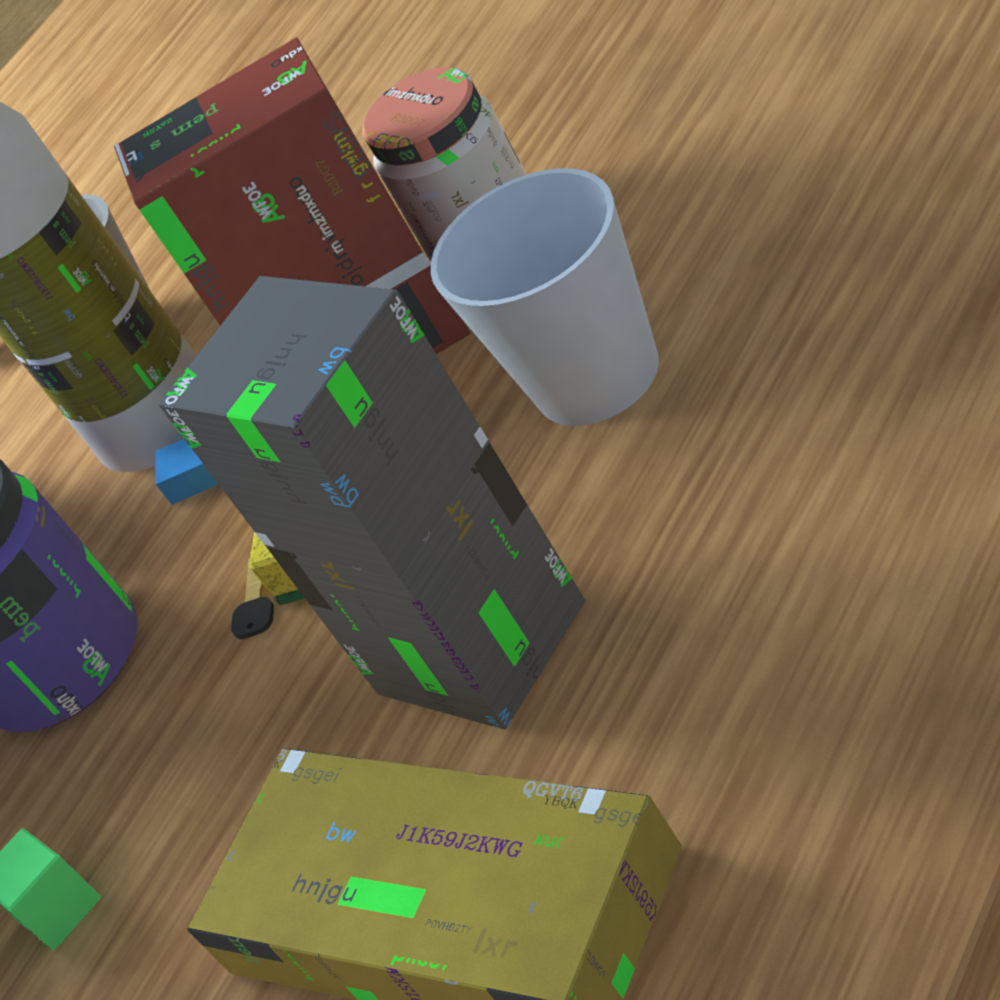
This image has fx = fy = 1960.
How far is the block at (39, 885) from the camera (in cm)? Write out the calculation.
Physical size ~ 3.0 cm
Edges: (13, 916), (63, 860)
Size in the image = sqrt((63 - 13)**2 + (916 - 860)**2) = 75 px
Distance = focal length * physical size / size in the image = 1960 * 3.0 / 75 = 78.4 cm
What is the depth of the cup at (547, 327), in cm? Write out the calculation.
Physical size ~ 11.7 cm
Edges: (506, 183), (576, 425)
Size in the image = sqrt((576 - 506)**2 + (425 - 183)**2) = 252 px
Distance = focal length * physical size / size in the image = 1960 * 11.7 / 252 = 91.0 cm
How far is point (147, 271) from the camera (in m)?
1.19
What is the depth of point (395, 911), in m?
0.73
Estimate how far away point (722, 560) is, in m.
0.83
